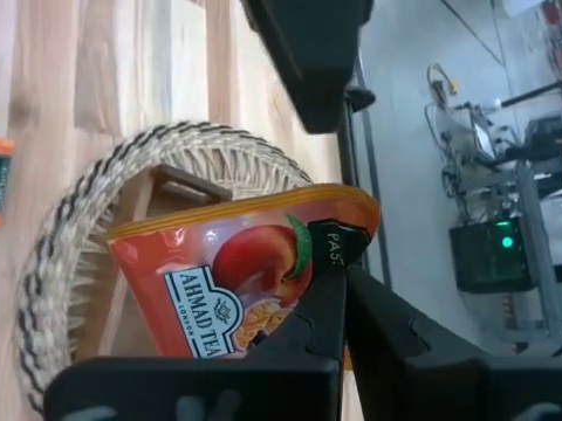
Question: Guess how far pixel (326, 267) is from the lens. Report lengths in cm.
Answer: 10.3 cm.

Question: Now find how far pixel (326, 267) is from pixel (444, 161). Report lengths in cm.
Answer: 307.7 cm.

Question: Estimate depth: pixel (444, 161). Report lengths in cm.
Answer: 288.1 cm.

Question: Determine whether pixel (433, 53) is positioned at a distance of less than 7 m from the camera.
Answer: Yes.

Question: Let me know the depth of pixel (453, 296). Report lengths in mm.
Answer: 2533 mm.

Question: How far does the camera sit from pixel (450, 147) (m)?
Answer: 3.026 m.

